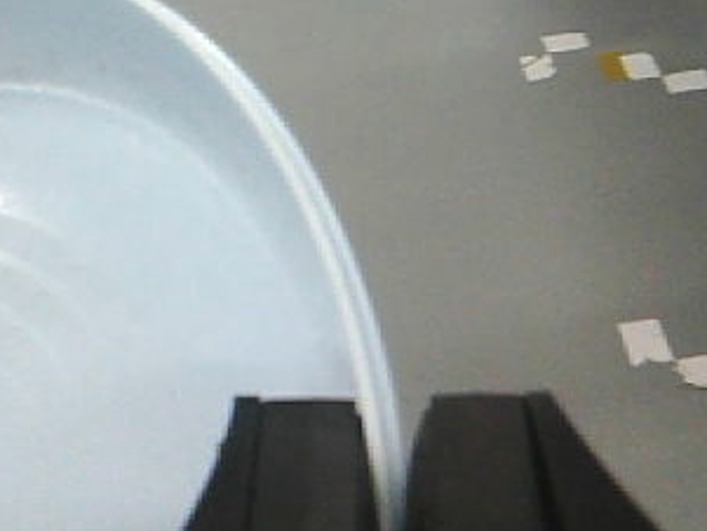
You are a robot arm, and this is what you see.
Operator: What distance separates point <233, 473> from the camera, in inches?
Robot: ~4.1 in
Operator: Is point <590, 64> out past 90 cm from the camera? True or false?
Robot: true
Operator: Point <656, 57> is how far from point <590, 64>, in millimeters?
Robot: ~104 mm
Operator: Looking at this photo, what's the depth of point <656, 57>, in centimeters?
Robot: ~180.9 cm
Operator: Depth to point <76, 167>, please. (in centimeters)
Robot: ~19.2 cm
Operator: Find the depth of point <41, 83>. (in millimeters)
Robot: ~198 mm
